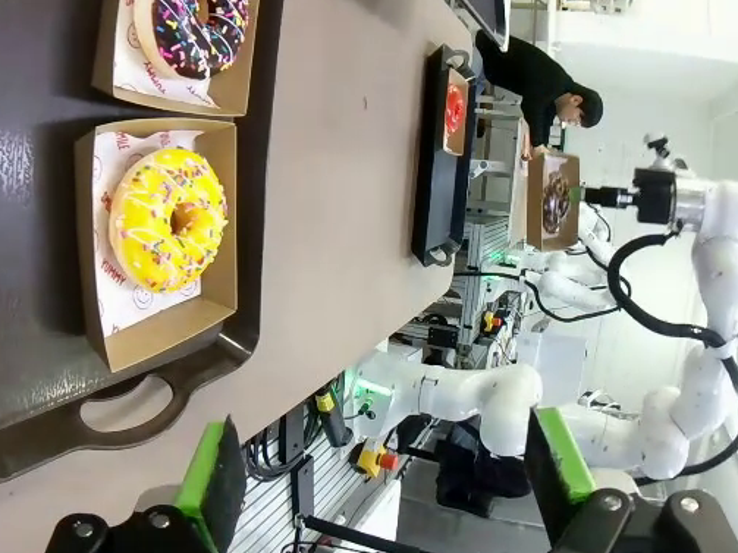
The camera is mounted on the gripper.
1. Would you say the sprinkled donut at (200,8) is behind the spot at pixel (660,62), depth-wise, from the camera's view?
No
2. Would you say the spot at pixel (295,324) is behind the spot at pixel (2,445), depth-wise, from the camera's view?
Yes
3. Would you say the spot at pixel (358,496) is behind the spot at pixel (100,188), depth-wise, from the camera's view?
Yes
4. Would you say the spot at pixel (59,399) is behind the spot at pixel (465,169), depth-wise, from the camera's view?
No
5. how far is it the spot at pixel (660,62) to the sprinkled donut at (200,8)
4.759 metres
